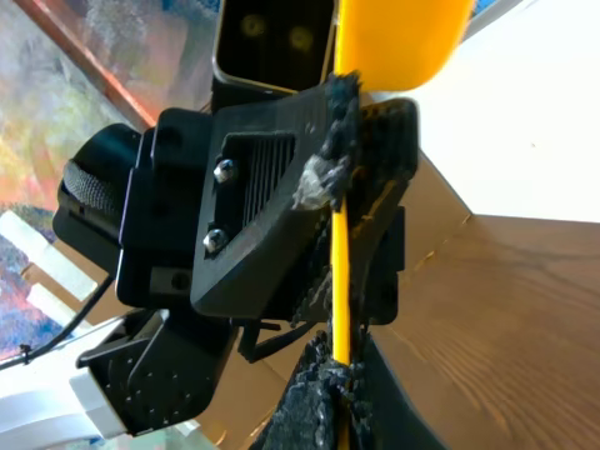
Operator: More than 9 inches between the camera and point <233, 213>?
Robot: nope
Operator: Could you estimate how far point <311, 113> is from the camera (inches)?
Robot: It's 3.3 inches away.
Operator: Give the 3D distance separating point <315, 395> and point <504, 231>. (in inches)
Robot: Straight line: 33.5 inches.
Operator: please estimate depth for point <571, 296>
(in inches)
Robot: It's 21.4 inches away.
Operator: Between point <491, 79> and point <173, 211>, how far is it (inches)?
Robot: I'd say 23.1 inches.
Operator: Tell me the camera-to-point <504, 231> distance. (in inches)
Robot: Its depth is about 31.8 inches.
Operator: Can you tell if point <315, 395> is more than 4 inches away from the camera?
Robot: nope
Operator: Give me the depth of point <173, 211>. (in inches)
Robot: Roughly 5.8 inches from the viewpoint.
